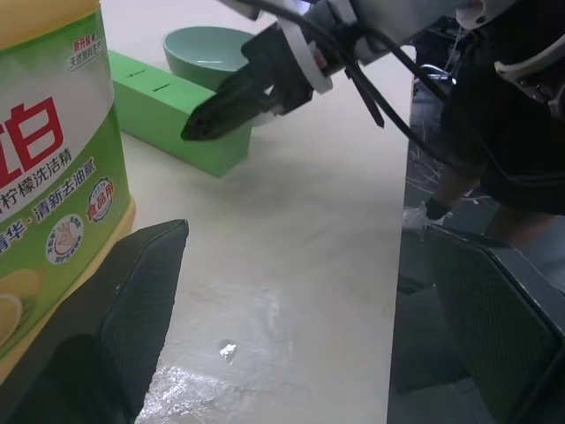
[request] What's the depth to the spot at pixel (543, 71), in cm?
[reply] The spot at pixel (543, 71) appears at a camera distance of 23.4 centimeters.
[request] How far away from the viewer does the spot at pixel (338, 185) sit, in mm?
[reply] The depth of the spot at pixel (338, 185) is 335 millimeters.
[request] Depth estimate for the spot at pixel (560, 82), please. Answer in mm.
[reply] Looking through the camera, the spot at pixel (560, 82) is about 236 millimeters away.
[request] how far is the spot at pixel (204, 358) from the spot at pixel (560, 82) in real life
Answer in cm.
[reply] As the crow flies, the spot at pixel (560, 82) to the spot at pixel (204, 358) is 29.6 centimeters.
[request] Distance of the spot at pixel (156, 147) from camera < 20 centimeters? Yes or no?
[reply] no
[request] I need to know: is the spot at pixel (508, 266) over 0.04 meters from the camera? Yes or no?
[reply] yes
